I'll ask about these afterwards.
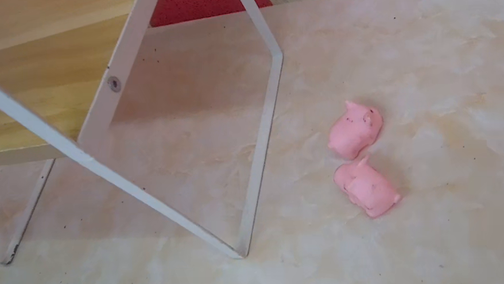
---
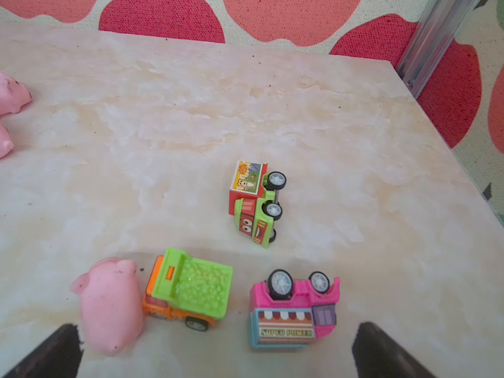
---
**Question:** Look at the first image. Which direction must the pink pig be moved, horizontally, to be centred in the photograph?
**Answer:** Left.

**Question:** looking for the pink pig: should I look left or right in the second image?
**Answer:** Left.

